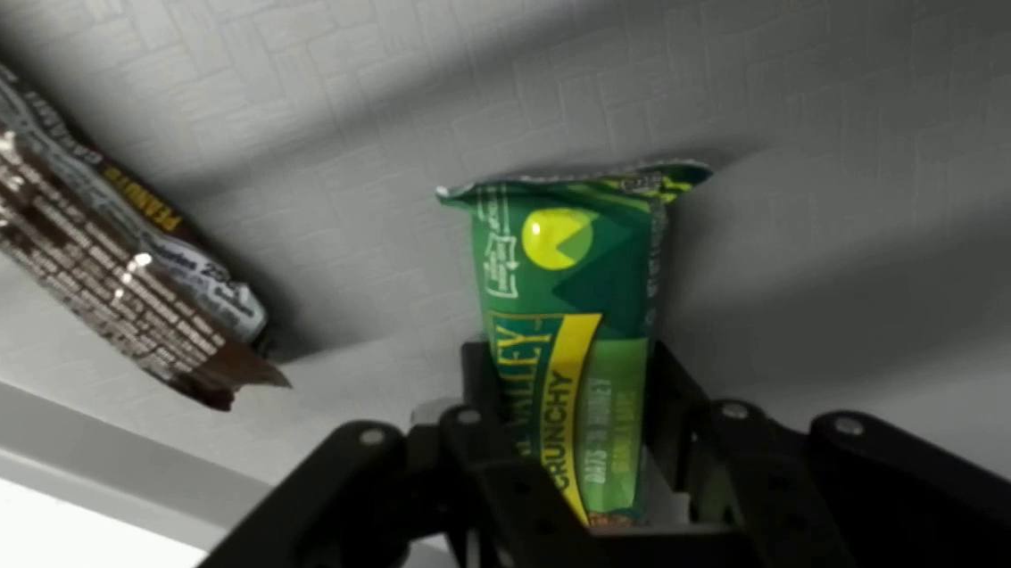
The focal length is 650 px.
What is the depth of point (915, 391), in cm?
17.9
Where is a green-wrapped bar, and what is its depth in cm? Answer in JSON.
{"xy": [569, 303], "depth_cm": 14.2}
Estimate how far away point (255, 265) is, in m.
0.166
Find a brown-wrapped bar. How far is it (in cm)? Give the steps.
Position in the image: (74, 235)
Opposite edges: (19, 266), (106, 157)
Size in the image = sqrt((106 - 19)^2 + (266 - 157)^2) = 139 px
Real size: about 3.1 cm
Distance = focal length * real size / size in the image = 650 * 3.1 / 139 = 14.5 cm
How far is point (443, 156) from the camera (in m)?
0.151
